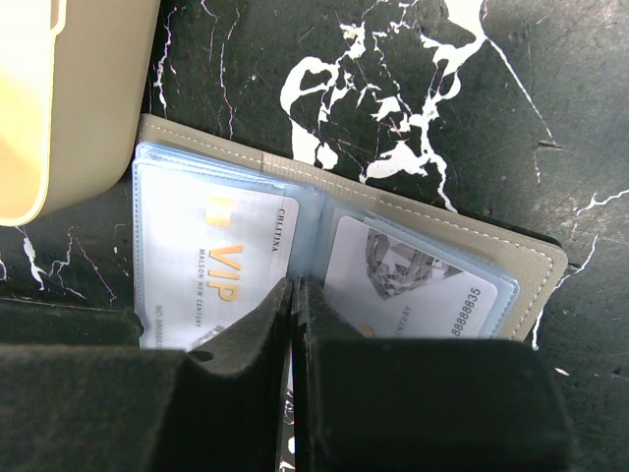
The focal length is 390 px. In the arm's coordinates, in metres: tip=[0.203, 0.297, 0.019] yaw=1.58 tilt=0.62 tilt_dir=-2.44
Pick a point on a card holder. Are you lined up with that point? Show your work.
Card holder: pixel (521, 265)
Where the gripper would land, going straight down: (300, 277)
Gap right in the image: about 0.075 m
Gap up in the image: about 0.021 m
Image right, in the arm's axes = (cos(yaw), sin(yaw)) = (cos(1.58), sin(1.58)) = (-0.009, 1.000)
Image up, in the arm's axes = (-sin(yaw), cos(yaw)) = (-1.000, -0.009)
Move = gap right * image right + gap up * image up = 0.075 * (-0.009, 1.000) + 0.021 * (-1.000, -0.009) = (-0.022, 0.075) m
Target = tip + move = (0.203, 0.297) + (-0.022, 0.075) = (0.181, 0.372) m
Length of the move = sqrt((-0.022)^2 + 0.075^2) = 0.078 m
Lined up (within 0.02 m)? 0.078 >= 0.02, so no
